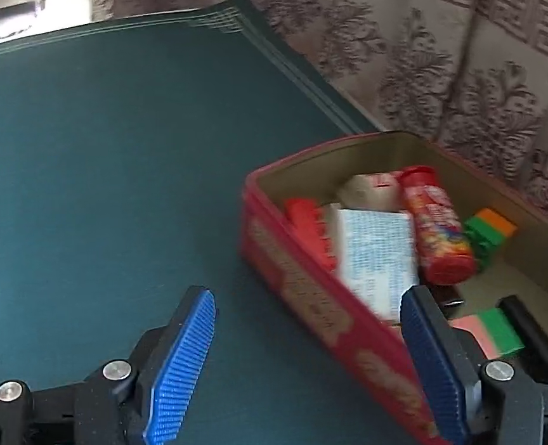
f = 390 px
**Let me know the depth of pixel [106, 407]. I need it in millimeters. Return JSON.**
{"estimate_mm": 66}

**Let me know the depth of pixel [190, 160]. I need it in millimeters. Return JSON.**
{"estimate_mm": 333}

**Let me know the depth of pixel [0, 228]. I need it in millimeters. Return JSON.**
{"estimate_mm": 248}

**Let me know the depth of pixel [214, 130]. I need it in millimeters. Return JSON.**
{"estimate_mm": 365}

**Let me know the depth of pixel [139, 277]. I need it in millimeters. Return JSON.**
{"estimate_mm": 251}

**Let me know the depth of pixel [231, 324]. I need it in millimeters. Return JSON.**
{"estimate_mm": 240}

**depth from camera for pixel [422, 40]
I need it in millimeters. Return JSON.**
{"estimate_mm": 316}

**How much distance lies between pixel [422, 40] and pixel [0, 228], point to point (millimeters)? Return JSON.**
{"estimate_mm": 399}

